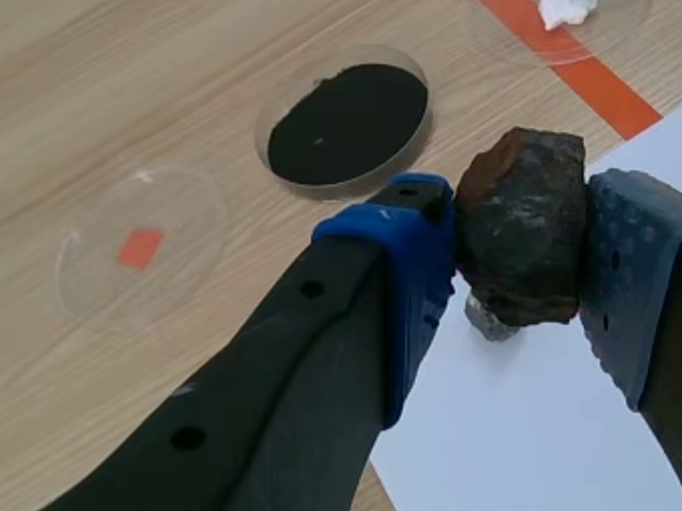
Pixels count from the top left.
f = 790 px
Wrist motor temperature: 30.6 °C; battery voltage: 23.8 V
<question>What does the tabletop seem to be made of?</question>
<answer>It seems to be made of wood or a wood-look laminate.</answer>
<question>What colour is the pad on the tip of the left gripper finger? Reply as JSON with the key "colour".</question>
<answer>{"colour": "blue"}</answer>
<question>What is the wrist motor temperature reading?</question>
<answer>30.6 °C</answer>
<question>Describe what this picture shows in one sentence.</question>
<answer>A two-fingered gripper holds a dark, rough rock above a table with a white sheet and several shallow clear dishes, one of them filled with something black.</answer>
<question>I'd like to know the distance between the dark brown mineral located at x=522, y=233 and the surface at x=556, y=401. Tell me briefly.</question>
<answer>Around 163 mm, point to point.</answer>
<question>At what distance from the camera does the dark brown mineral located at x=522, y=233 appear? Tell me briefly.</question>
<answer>About 133 mm.</answer>
